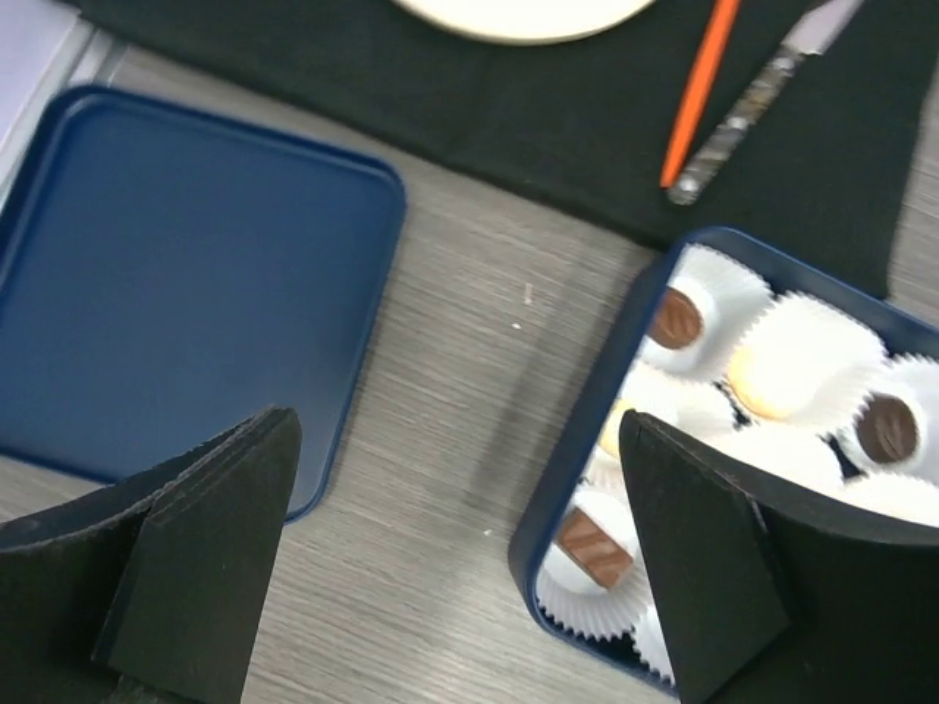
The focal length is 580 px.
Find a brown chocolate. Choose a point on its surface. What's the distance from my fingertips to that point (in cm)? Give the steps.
Where the fingertips would meet: pixel (457, 425), depth ≈ 14.9 cm
Brown chocolate: pixel (584, 543), depth ≈ 25.8 cm
Forward = object depth - fingertip depth = 25.8 - 14.9 = 10.9 cm
Right of the fingertips ≈ 5.4 cm
Down from the fingertips ≈ 6.6 cm
Distance = √(forward² + right² + down²) = √(10.9² + 5.4² + 6.6²) = 13.8 cm
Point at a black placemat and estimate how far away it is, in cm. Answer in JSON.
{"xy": [565, 123], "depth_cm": 29.3}
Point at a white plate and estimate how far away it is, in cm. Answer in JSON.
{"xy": [490, 21], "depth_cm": 29.4}
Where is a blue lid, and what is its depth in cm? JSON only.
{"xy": [197, 257], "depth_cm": 28.4}
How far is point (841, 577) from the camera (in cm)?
6.3
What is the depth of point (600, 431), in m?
0.225
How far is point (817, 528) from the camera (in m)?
0.072
